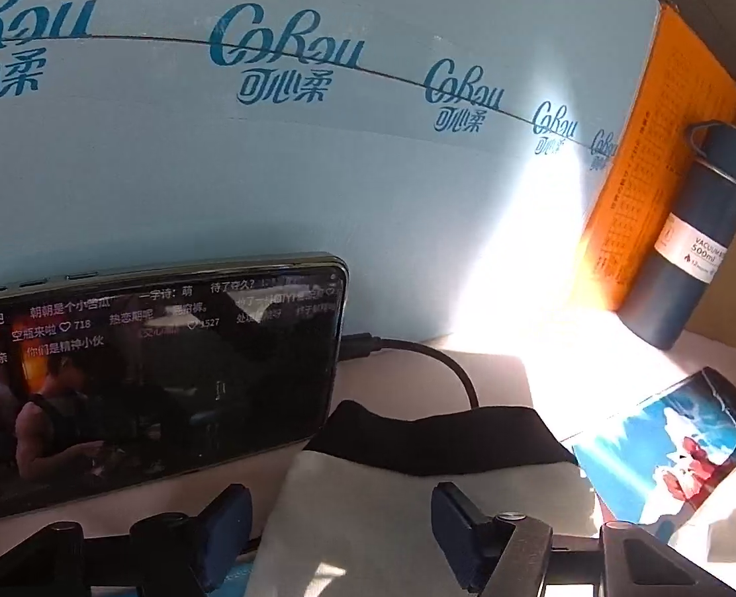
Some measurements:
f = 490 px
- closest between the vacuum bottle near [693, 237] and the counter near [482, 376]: counter
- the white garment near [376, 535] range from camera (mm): 135
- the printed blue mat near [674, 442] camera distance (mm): 253
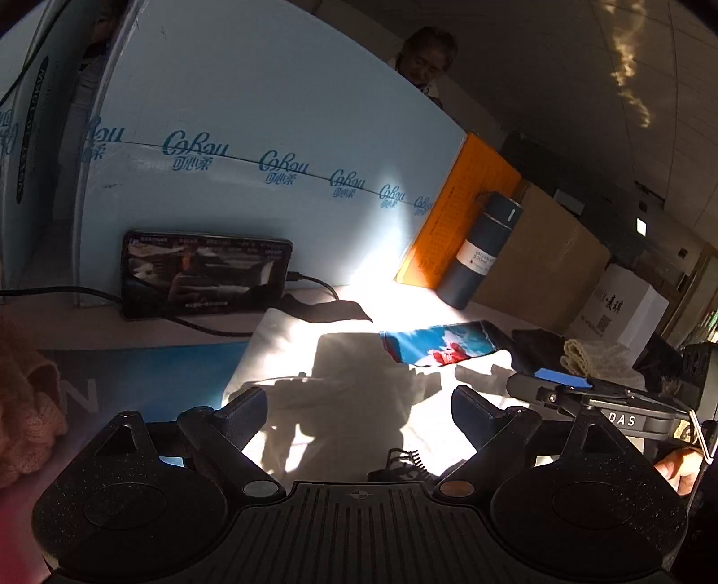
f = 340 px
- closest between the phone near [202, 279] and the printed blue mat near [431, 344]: phone
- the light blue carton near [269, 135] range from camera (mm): 237
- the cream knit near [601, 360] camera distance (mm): 460
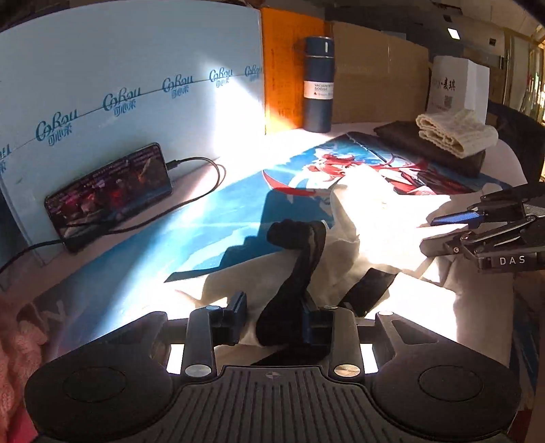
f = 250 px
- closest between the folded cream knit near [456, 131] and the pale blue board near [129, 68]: pale blue board
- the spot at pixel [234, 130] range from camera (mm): 405
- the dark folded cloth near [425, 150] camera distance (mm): 384
